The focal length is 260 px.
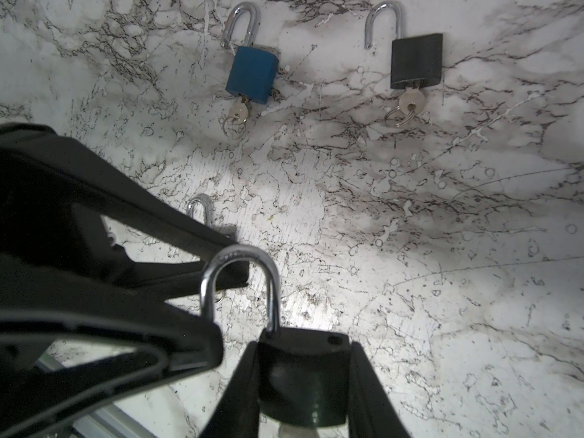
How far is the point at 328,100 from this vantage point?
194 mm

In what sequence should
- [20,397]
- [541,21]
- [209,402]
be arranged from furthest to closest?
1. [209,402]
2. [541,21]
3. [20,397]

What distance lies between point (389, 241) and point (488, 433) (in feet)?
0.420

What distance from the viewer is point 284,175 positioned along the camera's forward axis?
0.207m

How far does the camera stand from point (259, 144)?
0.705ft

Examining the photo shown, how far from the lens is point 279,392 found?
86 mm

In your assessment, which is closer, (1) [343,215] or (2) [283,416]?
(2) [283,416]

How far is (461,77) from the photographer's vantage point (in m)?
0.161

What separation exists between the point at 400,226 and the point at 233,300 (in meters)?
0.148

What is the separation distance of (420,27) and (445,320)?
190 millimetres

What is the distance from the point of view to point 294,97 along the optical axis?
0.203 m

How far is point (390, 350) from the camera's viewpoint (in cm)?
17.9

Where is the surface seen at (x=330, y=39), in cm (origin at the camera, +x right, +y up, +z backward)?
(3.0, 13.0, -19.3)

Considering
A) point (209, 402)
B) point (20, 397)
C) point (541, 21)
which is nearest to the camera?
point (20, 397)

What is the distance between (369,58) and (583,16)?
0.125 m

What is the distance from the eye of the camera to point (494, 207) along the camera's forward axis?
0.510ft

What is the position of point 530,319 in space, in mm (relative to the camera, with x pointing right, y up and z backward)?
(147, -58, -150)

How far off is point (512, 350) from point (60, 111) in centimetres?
46.7

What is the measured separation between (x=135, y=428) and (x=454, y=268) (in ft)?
1.042

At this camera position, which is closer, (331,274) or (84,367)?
(84,367)

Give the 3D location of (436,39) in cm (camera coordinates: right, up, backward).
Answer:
(9.5, 11.0, -15.7)

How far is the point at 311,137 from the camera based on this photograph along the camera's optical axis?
199mm

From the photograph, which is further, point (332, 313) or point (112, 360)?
point (332, 313)
